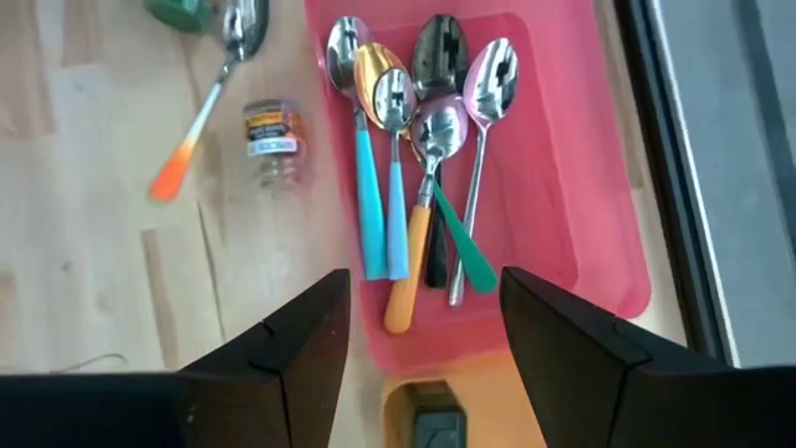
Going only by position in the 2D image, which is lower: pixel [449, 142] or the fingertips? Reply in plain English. The fingertips are lower in the 2D image.
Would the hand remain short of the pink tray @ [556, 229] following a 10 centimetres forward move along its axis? Yep
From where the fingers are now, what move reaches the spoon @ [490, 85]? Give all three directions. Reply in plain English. The move is 5.9 centimetres right, 4.5 centimetres up and 22.3 centimetres forward.
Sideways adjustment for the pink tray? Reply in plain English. Should be 11.8 centimetres right.
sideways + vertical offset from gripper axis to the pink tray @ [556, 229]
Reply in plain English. To center the pink tray @ [556, 229] on the tool axis, the gripper moves 11.8 centimetres right and 6.5 centimetres down.
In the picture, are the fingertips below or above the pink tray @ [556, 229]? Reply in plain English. In the picture, the fingertips are below the pink tray @ [556, 229].
